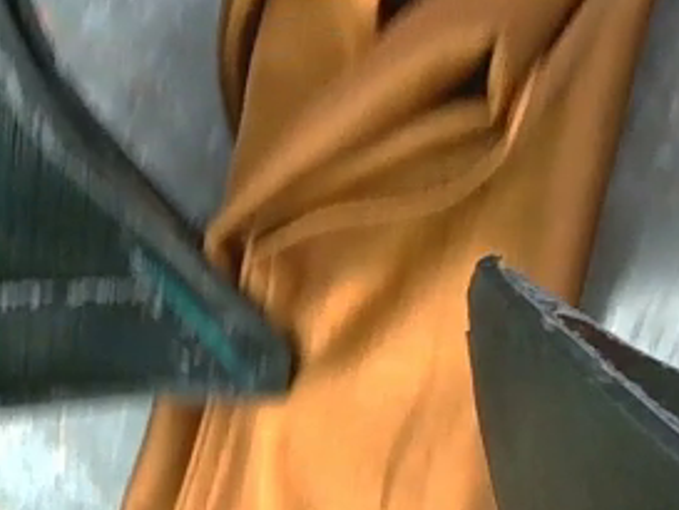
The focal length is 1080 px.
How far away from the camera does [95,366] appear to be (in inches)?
8.20

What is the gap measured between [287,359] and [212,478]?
31 millimetres

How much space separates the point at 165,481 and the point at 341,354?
50mm

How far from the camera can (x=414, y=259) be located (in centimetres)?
21.1

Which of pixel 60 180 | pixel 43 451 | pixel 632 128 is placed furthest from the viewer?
pixel 43 451

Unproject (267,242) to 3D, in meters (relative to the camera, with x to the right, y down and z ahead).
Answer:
(-0.014, -0.003, 0.209)

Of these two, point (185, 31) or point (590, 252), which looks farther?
point (185, 31)

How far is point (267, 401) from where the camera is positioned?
0.22m

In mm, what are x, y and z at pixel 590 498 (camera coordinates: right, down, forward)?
(23, 22, 104)

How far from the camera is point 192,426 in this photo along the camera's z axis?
235mm

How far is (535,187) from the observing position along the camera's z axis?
204 mm

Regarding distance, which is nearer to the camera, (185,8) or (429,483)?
(429,483)

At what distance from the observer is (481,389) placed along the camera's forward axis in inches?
5.71

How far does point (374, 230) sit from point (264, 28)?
0.05 m

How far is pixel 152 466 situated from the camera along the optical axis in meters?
0.23

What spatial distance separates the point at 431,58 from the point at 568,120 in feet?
0.11

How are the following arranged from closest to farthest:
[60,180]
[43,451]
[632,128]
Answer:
[60,180] → [632,128] → [43,451]

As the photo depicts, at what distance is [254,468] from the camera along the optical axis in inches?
8.79

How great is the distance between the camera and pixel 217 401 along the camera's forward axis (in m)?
0.23

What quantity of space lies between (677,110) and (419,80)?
0.06 meters

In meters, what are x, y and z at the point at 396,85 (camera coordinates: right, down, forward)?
(0.010, -0.029, 0.187)
